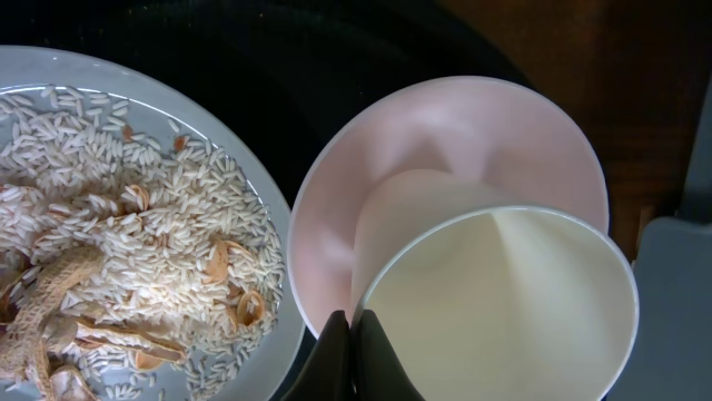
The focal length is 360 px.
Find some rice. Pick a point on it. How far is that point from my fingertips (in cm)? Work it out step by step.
Where the fingertips would meet: pixel (353, 329), depth: about 9.5 cm
Rice: pixel (70, 166), depth: about 14.1 cm
Forward = object depth - fingertip depth = 14.1 - 9.5 = 4.6 cm
Right of the fingertips: about -11.2 cm
Down from the fingertips: about -4.7 cm
Straight-line distance = sqrt(forward^2 + right^2 + down^2) = sqrt(4.6^2 + (-11.2)^2 + (-4.7)^2) = 13.0 cm
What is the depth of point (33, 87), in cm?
13.4
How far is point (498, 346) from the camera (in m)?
0.13
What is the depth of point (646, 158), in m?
0.19
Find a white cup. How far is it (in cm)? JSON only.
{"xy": [493, 282], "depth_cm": 14.4}
